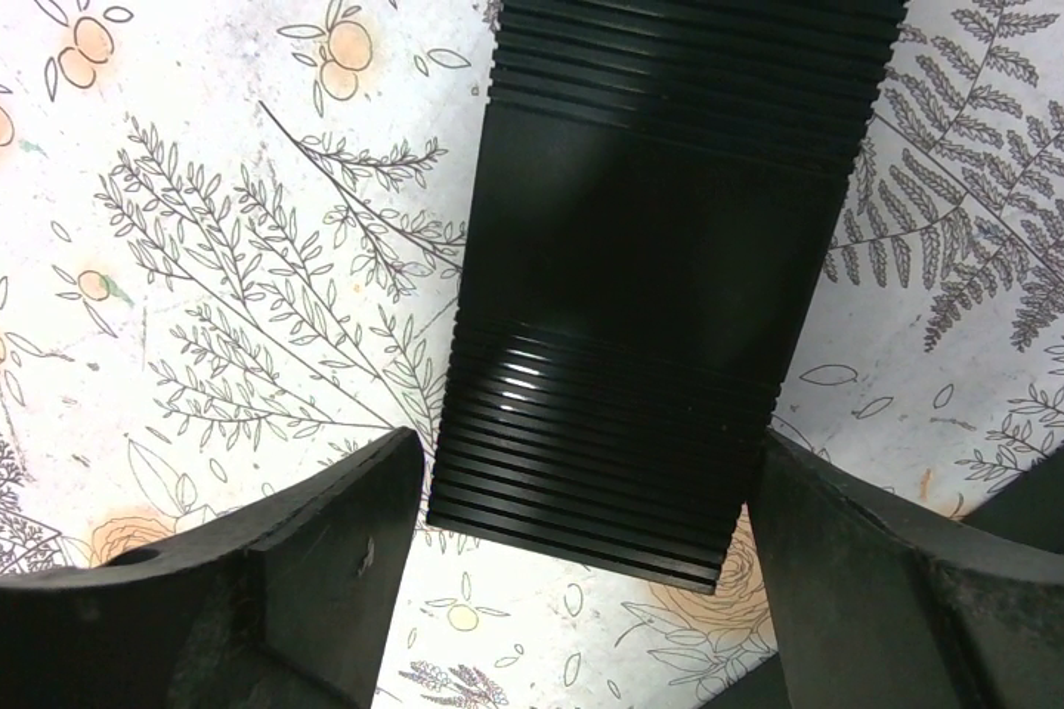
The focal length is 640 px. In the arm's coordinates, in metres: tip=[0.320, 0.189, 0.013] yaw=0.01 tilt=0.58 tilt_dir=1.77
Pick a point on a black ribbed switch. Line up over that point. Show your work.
Black ribbed switch: pixel (680, 110)
Going straight down, the gripper lands at: (580, 440)
Error right in the picture: about 0.021 m
Error up in the picture: about 0.070 m
Picture right, in the arm's axes = (cos(yaw), sin(yaw)) = (cos(0.01), sin(0.01)) = (1.000, 0.010)
Picture up, in the arm's axes = (-sin(yaw), cos(yaw)) = (-0.010, 1.000)
Move = error right * picture right + error up * picture up = 0.021 * (1.000, 0.010) + 0.070 * (-0.010, 1.000) = (0.020, 0.070) m
Goal = tip + move = (0.320, 0.189) + (0.020, 0.070) = (0.340, 0.259) m
Length of the move = sqrt(0.020^2 + 0.070^2) = 0.073 m
Lined up already (within 0.02 m)? 0.073 >= 0.02, so no
